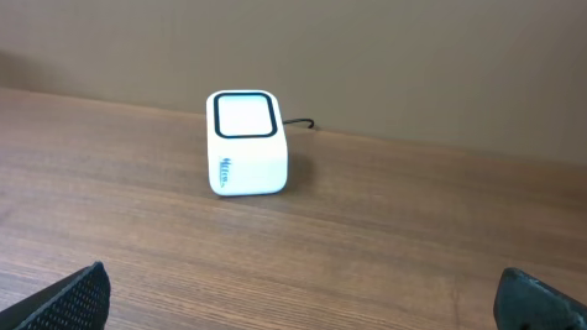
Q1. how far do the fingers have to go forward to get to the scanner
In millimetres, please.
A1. 336

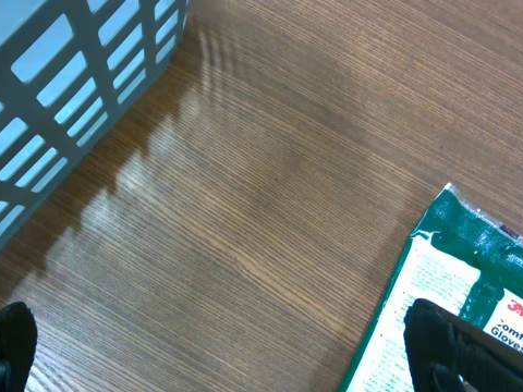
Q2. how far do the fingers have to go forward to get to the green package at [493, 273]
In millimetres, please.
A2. 135

